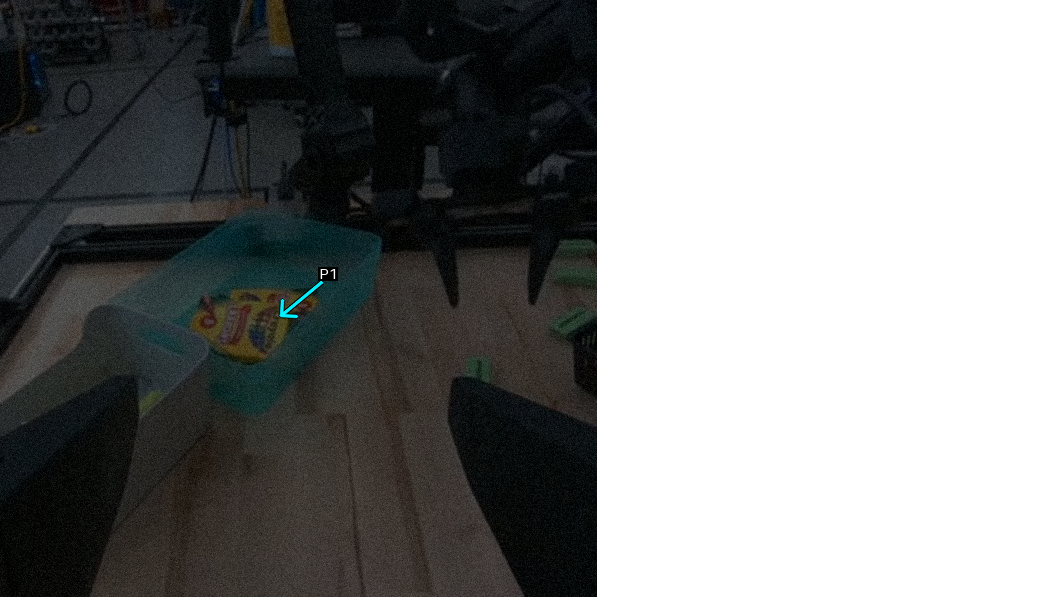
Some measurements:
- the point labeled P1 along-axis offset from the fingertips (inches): 16.0
